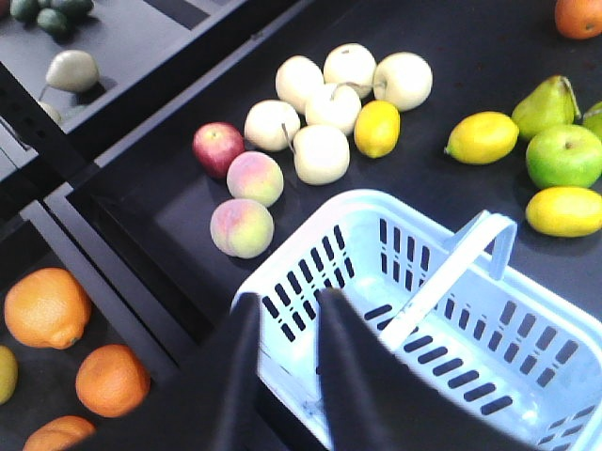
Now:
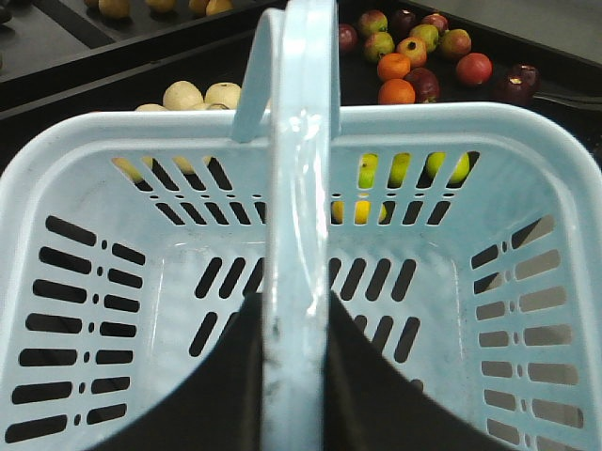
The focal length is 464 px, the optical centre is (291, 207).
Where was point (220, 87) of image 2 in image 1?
[342, 57]
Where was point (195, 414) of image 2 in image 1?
on the gripper
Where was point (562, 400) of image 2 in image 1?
out of view
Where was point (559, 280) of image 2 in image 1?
out of view
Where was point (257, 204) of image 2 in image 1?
out of view
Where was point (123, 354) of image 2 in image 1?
out of view
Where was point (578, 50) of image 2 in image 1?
out of view
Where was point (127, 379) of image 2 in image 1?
out of view
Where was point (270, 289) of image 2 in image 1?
moved
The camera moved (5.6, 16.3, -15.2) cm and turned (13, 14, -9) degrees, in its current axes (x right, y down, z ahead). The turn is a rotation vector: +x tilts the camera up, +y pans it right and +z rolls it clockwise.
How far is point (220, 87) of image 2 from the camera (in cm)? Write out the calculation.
Same point in image 1: (342, 57)
Lens distortion: small
With the camera's turn undone = (342, 57) rotated by (-13, -14, 9) degrees = (242, 168)
Disparity in y = 168 - 87 = 81 px
Pixels from centre = 168 - 207 = -39 px
Depth = (focal length · move down - pixels from centre · move ahead) / disparity = (464 · 16.3 - (-39) · (-15.2)) / 81 = (7563.2 - 592.8) / 81 = 6970.4 / 81 = 86.1 cm
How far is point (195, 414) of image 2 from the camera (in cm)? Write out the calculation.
Same point in image 1: it moves with the camera, so can't triangulate
Estimated depth ≈ 6.6 cm
